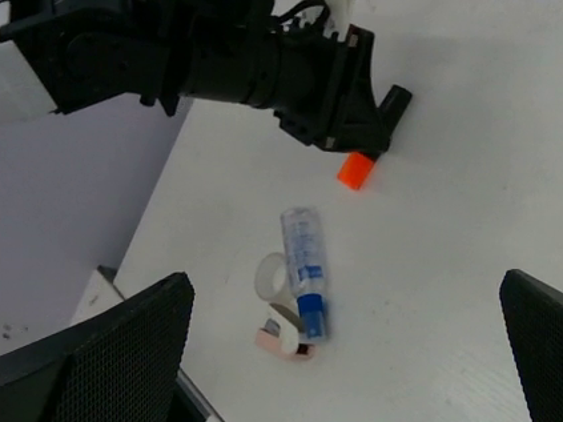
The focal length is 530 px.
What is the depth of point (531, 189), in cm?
38.1
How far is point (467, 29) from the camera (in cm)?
46.6
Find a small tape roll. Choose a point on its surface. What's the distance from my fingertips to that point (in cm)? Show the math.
Where the fingertips would meet: at (347, 265), depth ≈ 14.9 cm
Small tape roll: at (269, 281), depth ≈ 52.7 cm
Forward = object depth − fingertip depth = 52.7 − 14.9 = 37.8 cm
Right of the fingertips ≈ -8.2 cm
Down from the fingertips ≈ 6.1 cm
Straight-line distance = √(forward² + right² + down²) = √(37.8² + (-8.2)² + 6.1²) = 39.2 cm
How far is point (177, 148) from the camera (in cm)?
76.6
